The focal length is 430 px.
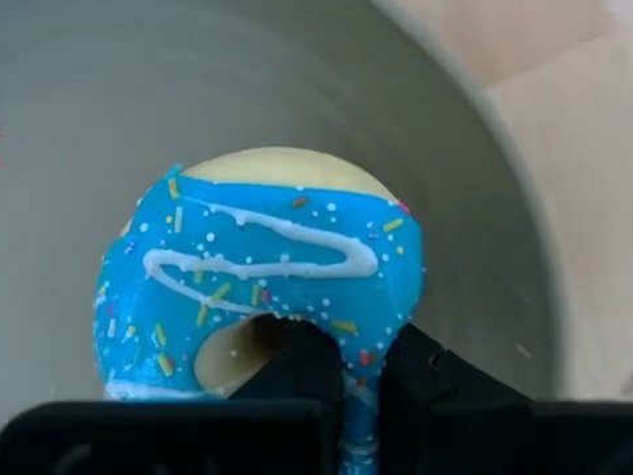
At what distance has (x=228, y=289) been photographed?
8.1 centimetres

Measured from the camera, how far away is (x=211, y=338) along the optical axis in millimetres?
85

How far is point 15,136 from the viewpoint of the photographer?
0.349ft

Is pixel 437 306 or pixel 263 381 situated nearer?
pixel 263 381

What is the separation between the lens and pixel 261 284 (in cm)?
8.0

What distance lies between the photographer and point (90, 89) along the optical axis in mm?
103

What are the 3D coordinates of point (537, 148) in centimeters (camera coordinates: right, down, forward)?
(5.4, -2.2, 10.6)

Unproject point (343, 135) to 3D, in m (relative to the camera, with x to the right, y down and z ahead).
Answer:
(0.007, -0.026, 0.107)

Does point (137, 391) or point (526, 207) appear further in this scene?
point (526, 207)

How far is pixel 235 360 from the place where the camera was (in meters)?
0.089

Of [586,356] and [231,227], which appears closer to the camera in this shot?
[231,227]

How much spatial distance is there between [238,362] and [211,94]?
0.064 metres

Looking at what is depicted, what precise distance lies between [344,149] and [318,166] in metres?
0.028

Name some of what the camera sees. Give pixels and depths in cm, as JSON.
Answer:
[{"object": "blue donut", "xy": [257, 284], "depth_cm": 8.0}]

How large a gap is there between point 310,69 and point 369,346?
6.7 cm

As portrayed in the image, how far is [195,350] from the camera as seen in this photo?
0.275ft

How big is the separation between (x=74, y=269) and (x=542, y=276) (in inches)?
4.93

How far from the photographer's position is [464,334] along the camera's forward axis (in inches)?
4.57
